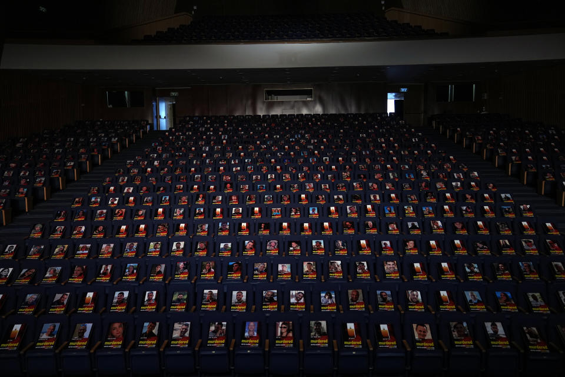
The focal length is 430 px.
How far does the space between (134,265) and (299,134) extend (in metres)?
6.58

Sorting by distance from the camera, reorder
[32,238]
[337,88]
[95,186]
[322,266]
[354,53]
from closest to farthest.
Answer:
[322,266] < [32,238] < [95,186] < [354,53] < [337,88]

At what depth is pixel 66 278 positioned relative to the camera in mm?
4699

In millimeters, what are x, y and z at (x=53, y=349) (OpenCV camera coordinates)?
(-1947, 1366, 3637)

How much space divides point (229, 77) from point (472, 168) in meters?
7.60

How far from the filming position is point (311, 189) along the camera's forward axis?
6812 millimetres

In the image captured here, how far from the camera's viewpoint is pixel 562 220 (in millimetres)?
6625

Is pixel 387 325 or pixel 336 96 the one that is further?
pixel 336 96

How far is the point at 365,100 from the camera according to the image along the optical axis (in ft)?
50.9

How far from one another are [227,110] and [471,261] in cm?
1210

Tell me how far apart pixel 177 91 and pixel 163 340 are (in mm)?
13230

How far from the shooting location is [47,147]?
31.8ft

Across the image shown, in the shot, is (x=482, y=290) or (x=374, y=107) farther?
(x=374, y=107)

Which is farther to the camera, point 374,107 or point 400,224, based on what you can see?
point 374,107

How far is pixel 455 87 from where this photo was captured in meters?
15.4

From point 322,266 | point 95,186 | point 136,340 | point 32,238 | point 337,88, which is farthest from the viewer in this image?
point 337,88

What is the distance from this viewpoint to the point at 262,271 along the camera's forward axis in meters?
4.61

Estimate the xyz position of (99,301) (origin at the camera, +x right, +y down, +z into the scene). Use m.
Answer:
(-1.82, 1.12, 4.23)

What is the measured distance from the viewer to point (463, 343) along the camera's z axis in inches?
143

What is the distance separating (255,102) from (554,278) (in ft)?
40.2

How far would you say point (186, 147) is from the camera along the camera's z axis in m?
9.55

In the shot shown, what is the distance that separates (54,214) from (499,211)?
666 cm

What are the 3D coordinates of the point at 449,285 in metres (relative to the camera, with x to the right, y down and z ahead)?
(1.65, 0.96, 4.22)
